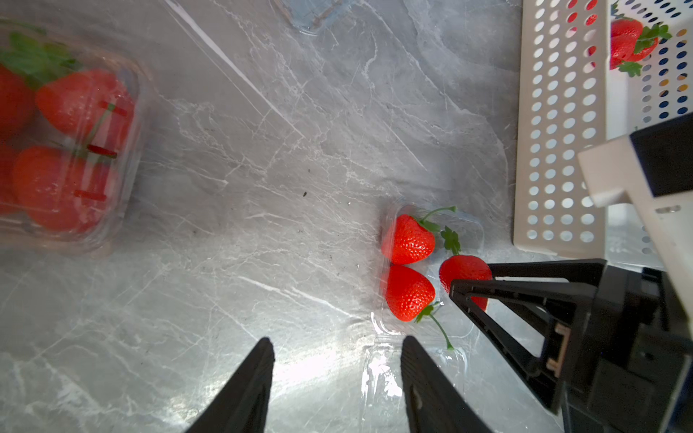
- I need the approach-axis distance from the fingertips to the filled box located at (68, 150). Use centimeters.
- approx. 5.9 centimeters
- For alignment with the filled box located at (68, 150), how should the TCP move across and up or down in its own frame? Use centimeters.
- 13.6 centimeters left and 6.0 centimeters up
